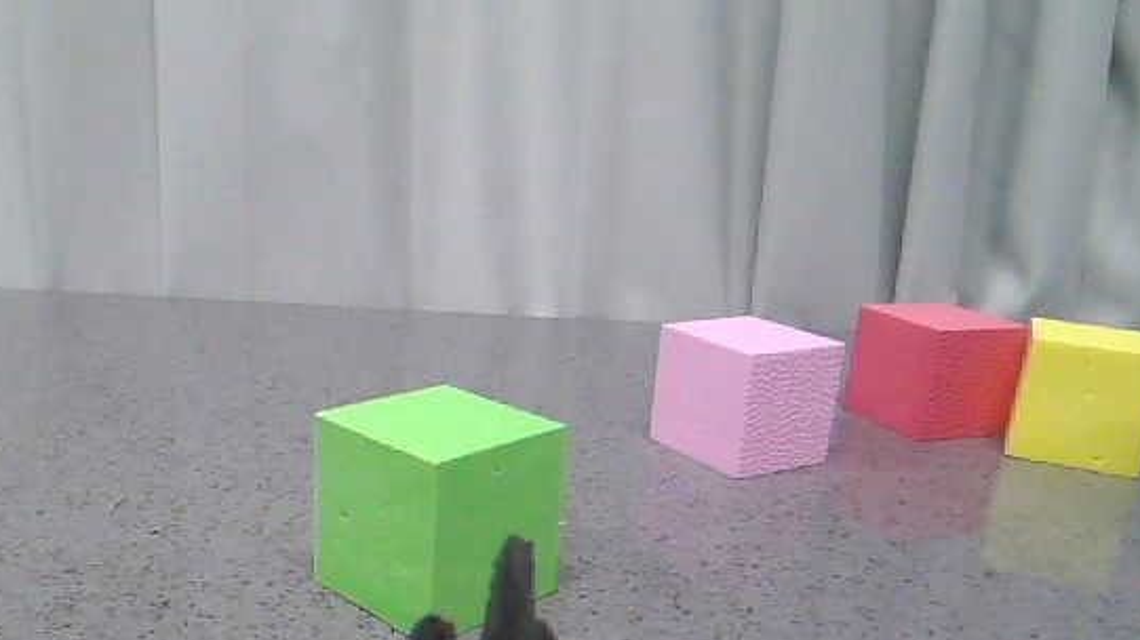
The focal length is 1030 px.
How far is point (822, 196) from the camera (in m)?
0.760
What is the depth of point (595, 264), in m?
0.787
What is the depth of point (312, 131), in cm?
75.4
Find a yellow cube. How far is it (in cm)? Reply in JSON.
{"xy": [1092, 380], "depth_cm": 50.5}
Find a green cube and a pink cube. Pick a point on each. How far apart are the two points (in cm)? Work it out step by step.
Green cube: pixel (437, 472), depth: about 30.4 cm
Pink cube: pixel (747, 384), depth: about 46.5 cm
Gap in the image plane: about 13.6 cm
Depth gap = 46.5 - 30.4 = 16.1 cm
Straight-line distance = sqrt(gap in the image plane^2 + depth gap^2) = sqrt(13.6^2 + 16.1^2) = 21.1 cm
